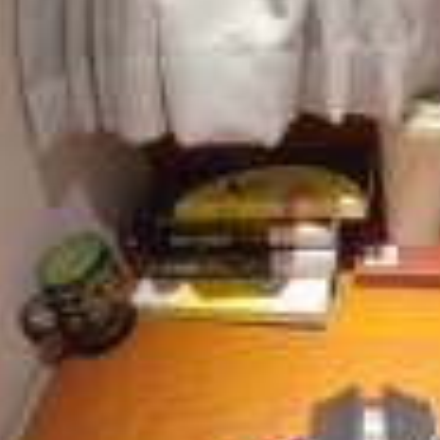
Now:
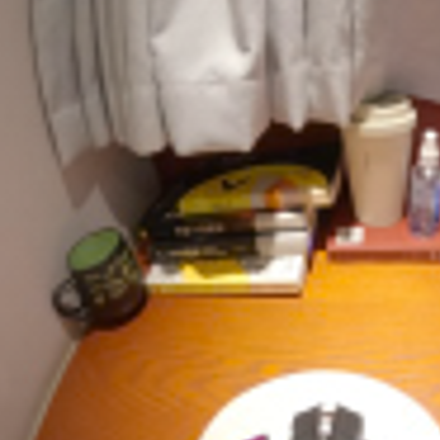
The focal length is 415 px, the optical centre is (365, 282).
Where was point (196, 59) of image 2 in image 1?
[214, 22]
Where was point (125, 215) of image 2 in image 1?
[111, 218]
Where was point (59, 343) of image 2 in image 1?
[29, 370]
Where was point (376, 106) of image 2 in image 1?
[426, 103]
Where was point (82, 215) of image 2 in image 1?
[60, 216]
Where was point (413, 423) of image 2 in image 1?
out of view
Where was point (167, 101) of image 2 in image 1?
[172, 75]
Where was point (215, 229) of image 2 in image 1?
[220, 241]
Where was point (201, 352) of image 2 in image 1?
[201, 395]
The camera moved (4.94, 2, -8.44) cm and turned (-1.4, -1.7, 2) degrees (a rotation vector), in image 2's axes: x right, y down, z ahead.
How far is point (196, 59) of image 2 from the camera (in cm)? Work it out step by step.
Match in image 1: (214, 22)
Lens distortion: too large to triangulate
Depth: about 31.7 cm
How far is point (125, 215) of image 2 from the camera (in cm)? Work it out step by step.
Match in image 1: (111, 218)
Lens distortion: too large to triangulate
Depth: about 55.2 cm
